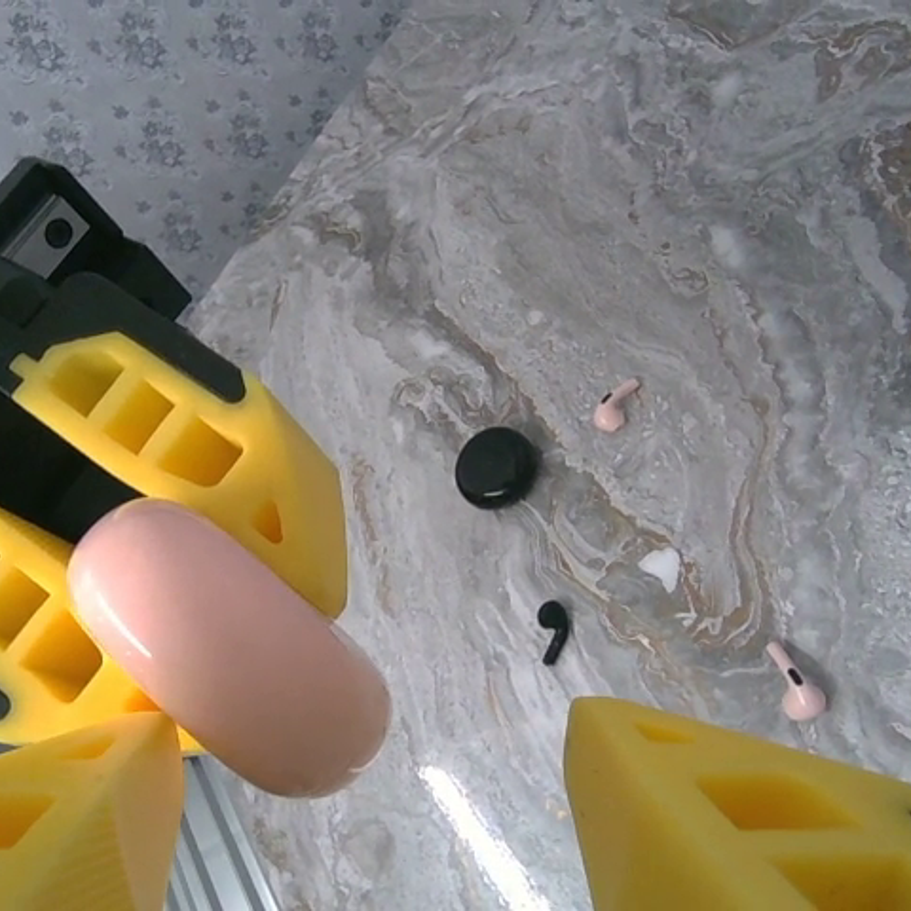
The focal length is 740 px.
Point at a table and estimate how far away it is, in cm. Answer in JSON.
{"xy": [669, 228], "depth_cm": 42.7}
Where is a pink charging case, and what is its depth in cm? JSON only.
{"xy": [228, 646], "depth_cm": 9.2}
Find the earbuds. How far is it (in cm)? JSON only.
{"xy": [615, 403], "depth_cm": 39.9}
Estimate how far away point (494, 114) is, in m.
0.56
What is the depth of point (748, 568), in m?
0.34
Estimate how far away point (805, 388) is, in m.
0.35
